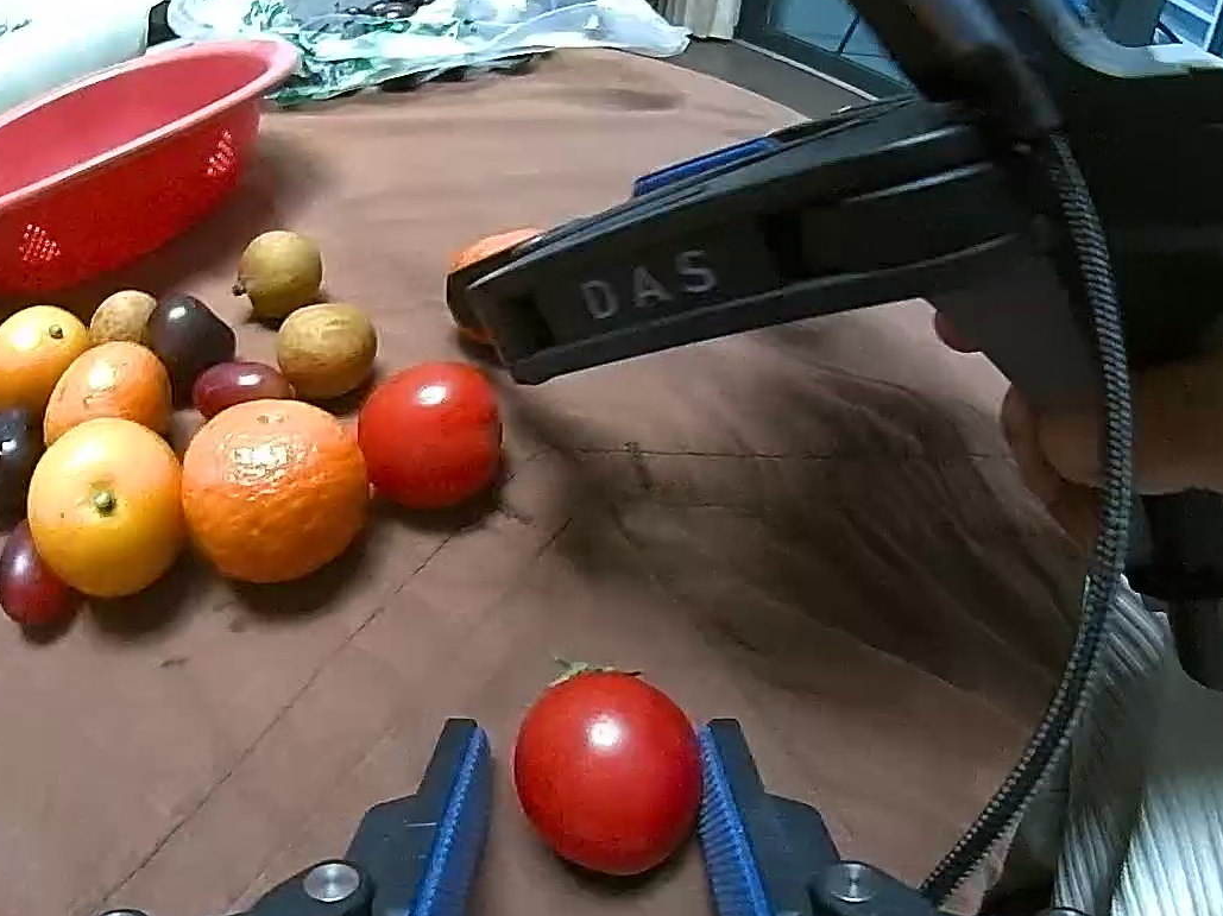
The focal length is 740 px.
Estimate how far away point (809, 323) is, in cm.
21.0
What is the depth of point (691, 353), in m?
0.196
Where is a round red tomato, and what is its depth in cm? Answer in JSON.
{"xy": [607, 771], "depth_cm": 10.3}
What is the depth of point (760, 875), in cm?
8.2
